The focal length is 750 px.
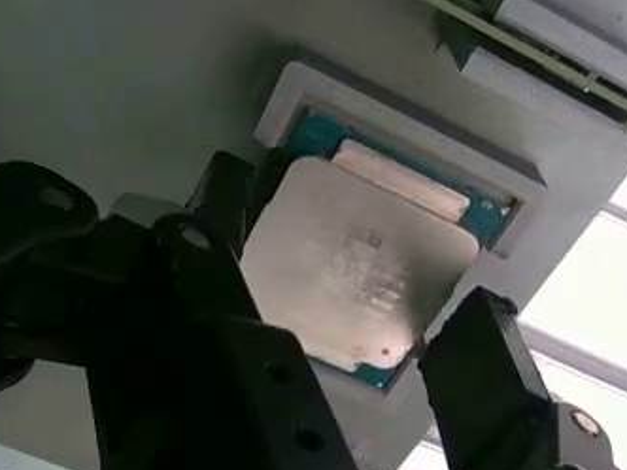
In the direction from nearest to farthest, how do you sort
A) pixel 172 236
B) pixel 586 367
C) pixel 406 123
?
pixel 172 236, pixel 406 123, pixel 586 367

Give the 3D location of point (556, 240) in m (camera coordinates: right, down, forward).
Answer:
(0.053, 0.001, 0.165)

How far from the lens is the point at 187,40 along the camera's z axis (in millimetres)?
149

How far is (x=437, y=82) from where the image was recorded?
0.494 ft

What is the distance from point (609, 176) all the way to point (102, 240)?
106 millimetres

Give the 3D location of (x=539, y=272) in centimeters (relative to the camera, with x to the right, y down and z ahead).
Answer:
(5.1, 0.9, 16.9)

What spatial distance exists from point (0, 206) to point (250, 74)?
68 mm

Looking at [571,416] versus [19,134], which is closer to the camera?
[571,416]

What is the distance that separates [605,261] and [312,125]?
0.262 ft

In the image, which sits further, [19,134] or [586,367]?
[586,367]

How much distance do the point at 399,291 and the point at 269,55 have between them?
5.4 cm

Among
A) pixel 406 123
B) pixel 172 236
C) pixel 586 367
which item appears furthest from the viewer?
pixel 586 367

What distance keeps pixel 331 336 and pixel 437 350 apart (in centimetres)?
2.5

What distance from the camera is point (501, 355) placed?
0.429ft

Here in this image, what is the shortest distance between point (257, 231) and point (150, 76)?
0.124ft

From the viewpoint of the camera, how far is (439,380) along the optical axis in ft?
0.468

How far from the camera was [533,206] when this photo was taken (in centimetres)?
15.0

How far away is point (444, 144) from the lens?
0.480 feet

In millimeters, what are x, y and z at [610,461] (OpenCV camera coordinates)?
(45, 34, 111)

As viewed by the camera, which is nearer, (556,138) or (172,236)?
(172,236)

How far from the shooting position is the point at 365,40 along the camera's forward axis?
14.8 cm

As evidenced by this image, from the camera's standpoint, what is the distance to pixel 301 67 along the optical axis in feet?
0.457

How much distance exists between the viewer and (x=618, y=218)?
0.170 metres
